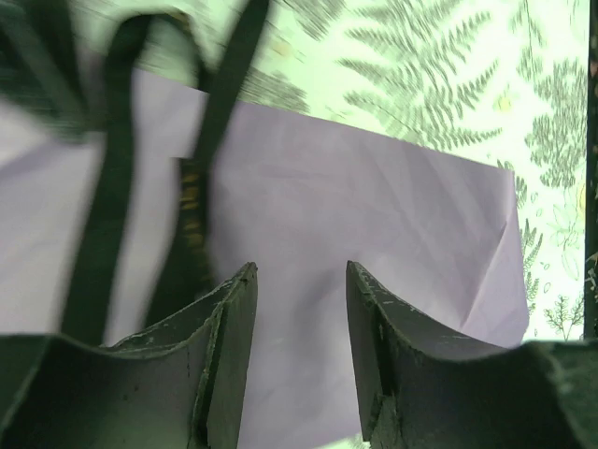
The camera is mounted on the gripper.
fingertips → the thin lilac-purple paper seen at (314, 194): 43 mm
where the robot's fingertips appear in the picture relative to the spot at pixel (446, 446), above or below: above
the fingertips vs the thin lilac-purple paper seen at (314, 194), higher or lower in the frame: lower
